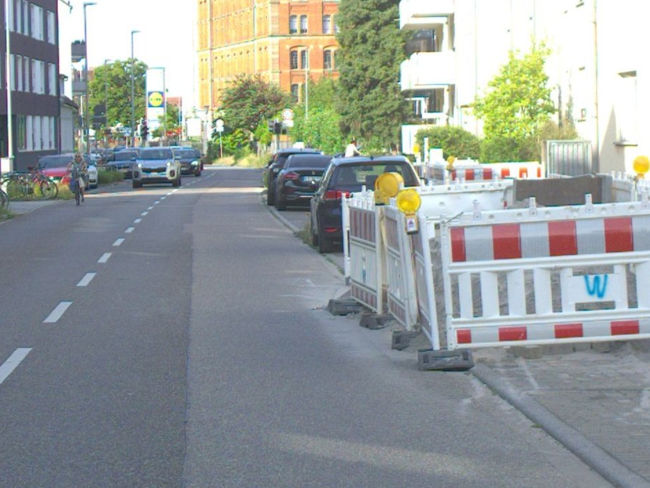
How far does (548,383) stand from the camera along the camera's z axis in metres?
15.9

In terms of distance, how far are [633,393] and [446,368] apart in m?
2.39

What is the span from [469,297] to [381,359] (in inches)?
120

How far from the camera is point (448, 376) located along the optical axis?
16.8m

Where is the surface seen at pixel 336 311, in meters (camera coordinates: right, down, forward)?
(0.11, 0.65, 23.19)

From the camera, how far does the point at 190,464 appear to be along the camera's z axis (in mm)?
11871

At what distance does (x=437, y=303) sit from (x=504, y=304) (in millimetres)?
1641

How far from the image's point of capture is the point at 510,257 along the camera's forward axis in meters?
17.2

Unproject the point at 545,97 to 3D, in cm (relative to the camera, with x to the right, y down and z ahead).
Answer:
(537, -354, 5830)

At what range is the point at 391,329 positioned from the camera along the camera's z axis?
68.6 feet

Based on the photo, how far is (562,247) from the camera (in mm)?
17242

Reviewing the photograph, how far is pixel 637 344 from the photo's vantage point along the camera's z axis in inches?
702

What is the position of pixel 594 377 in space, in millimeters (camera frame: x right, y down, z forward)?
(1820, 893, 16226)

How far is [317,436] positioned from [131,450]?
48.3 inches

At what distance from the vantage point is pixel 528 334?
17.3 metres

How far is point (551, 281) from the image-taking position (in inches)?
798
